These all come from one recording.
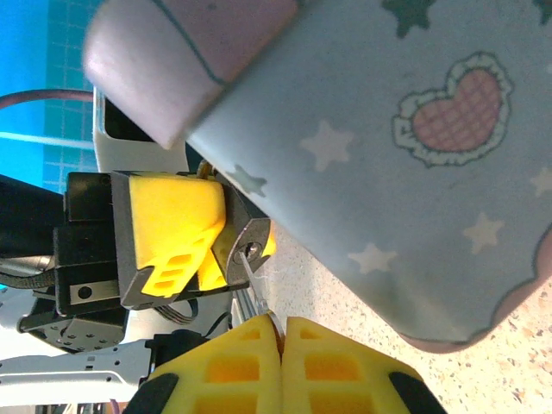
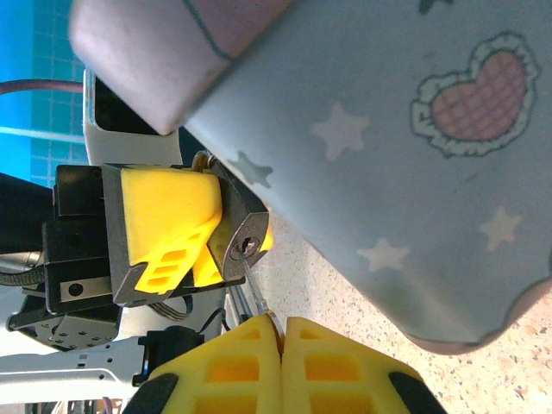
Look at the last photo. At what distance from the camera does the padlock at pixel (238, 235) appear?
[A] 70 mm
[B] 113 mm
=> [B] 113 mm
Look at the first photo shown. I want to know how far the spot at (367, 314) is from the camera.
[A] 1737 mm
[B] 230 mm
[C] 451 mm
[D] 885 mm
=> [B] 230 mm
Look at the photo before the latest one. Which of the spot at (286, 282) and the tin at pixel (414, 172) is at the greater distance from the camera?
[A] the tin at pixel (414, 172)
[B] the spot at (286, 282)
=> [B] the spot at (286, 282)
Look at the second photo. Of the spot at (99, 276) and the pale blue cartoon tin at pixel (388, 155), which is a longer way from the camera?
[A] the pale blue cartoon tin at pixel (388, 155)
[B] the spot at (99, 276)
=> [B] the spot at (99, 276)
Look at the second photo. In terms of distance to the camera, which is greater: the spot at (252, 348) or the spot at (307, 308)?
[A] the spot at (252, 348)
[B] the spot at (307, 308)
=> [B] the spot at (307, 308)
